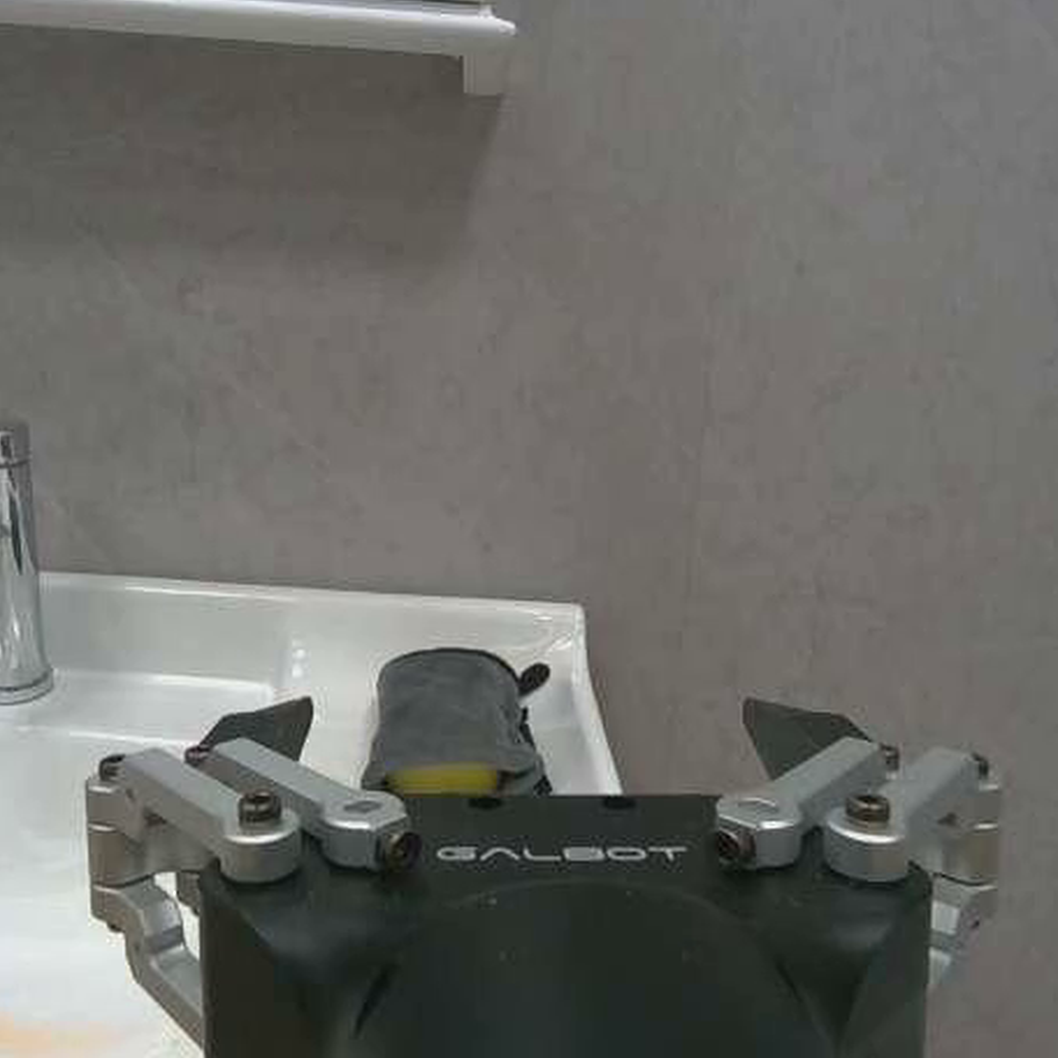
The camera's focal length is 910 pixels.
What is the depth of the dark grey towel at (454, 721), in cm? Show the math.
Real span ≈ 9.3 cm
Edges: (375, 723), (526, 720)
Span in pixels = √((526 - 375)² + (723 - 720)²) = 151 px
Depth = focal length · real span / span in pixels = 910 · 9.3 / 151 = 56.0 cm
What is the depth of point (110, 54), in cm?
62.5
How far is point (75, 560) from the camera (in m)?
0.70
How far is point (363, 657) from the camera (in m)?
0.67
